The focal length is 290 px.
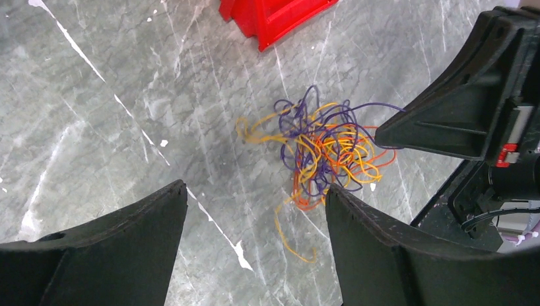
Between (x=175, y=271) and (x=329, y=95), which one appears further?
(x=329, y=95)

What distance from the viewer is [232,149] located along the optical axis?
0.29 m

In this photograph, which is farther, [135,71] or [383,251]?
[135,71]

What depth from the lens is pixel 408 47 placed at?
0.40 meters

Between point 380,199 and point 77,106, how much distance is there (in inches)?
13.23

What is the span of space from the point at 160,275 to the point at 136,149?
175 mm

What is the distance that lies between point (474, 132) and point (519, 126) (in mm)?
26

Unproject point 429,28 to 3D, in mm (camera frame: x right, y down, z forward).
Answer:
(232, -181, 414)

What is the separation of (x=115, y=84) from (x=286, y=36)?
0.618 feet

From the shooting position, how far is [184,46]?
284 millimetres

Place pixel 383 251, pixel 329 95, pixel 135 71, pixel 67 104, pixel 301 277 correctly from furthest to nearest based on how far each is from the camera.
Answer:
pixel 329 95, pixel 301 277, pixel 135 71, pixel 67 104, pixel 383 251

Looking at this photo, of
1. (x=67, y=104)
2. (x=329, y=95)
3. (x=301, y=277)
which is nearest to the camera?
(x=67, y=104)

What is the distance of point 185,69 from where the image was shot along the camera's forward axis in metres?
0.28

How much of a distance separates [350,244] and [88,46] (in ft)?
0.91

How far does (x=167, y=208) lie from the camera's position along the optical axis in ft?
0.39

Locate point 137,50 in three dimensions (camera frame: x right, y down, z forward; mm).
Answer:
(-126, -97, 268)

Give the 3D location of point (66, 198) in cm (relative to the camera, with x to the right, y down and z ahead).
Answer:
(-17.1, 3.8, 23.6)

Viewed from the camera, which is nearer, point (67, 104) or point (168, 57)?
point (67, 104)

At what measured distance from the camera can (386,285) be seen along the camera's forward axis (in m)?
0.07

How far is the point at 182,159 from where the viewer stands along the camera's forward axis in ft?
0.89

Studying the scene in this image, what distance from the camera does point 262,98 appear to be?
0.31 m

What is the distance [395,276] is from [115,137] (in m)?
0.26

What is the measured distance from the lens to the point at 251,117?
302 millimetres
